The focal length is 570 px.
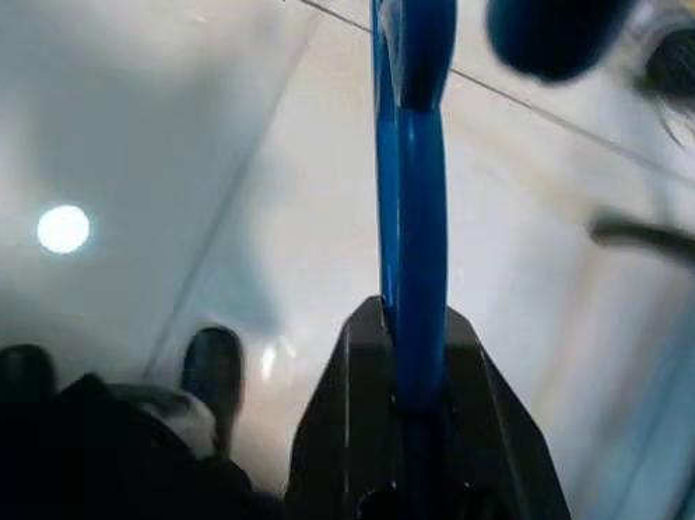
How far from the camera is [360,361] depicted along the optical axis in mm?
81

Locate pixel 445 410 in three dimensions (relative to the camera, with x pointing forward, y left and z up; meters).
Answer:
(0.073, -0.013, -0.019)

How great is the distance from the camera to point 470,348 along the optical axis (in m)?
0.08

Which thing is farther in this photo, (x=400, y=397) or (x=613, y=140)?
(x=613, y=140)

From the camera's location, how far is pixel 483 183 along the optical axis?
0.66 meters

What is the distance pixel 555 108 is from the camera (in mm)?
648

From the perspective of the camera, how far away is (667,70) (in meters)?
0.56

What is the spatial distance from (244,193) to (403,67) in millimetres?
593

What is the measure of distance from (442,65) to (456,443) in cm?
4.5

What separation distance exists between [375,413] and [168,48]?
25.82 inches

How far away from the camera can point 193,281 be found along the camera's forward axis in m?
0.65

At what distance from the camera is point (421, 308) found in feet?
0.23

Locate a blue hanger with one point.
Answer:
(407, 120)

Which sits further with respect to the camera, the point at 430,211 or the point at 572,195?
the point at 572,195

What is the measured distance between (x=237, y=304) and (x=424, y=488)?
0.59m

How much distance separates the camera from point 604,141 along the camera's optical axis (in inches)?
25.50

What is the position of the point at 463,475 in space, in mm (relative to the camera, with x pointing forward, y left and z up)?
(66, -13, -25)
